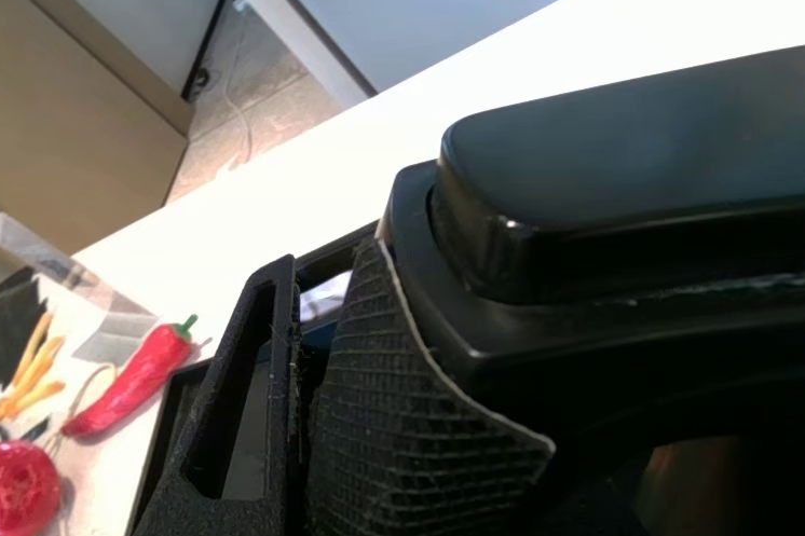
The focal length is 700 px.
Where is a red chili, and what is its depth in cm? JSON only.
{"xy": [165, 349], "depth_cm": 53.2}
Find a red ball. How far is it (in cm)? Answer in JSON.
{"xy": [7, 486], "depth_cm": 51.0}
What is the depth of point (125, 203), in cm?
278.3
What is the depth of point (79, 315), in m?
0.737
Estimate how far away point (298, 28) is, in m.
1.866
